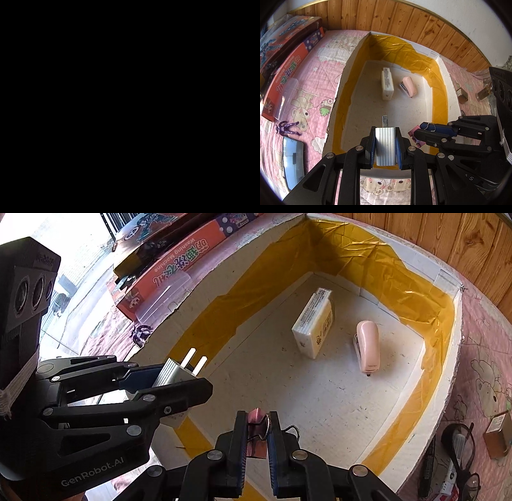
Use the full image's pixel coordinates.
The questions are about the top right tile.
Compare the spot at (380, 123) with the plug adapter @ (385, 146): which one is closer to the camera?
Pretty sure it's the plug adapter @ (385, 146).

Compare the spot at (412, 40) with the spot at (389, 93): which one is closer to the camera?
Pretty sure it's the spot at (389, 93).

Compare the spot at (402, 128) with the spot at (371, 164): which one is closer to the camera?
Pretty sure it's the spot at (371, 164).

Compare the spot at (304, 82) with the spot at (384, 128): which one is closer to the camera?
Pretty sure it's the spot at (384, 128).

Estimate the distance that separates the plug adapter @ (385, 146) and the spot at (402, 128). I need it in centimetres.
Just about 15.9 cm.

How distant is the spot at (389, 93) from the spot at (371, 164)? I need it in centimetres.
Roughly 17.9 cm.

How long would a straight line from the spot at (304, 82) to the spot at (384, 128) be? I need it in centimetres.
Roughly 30.8 cm in a straight line.

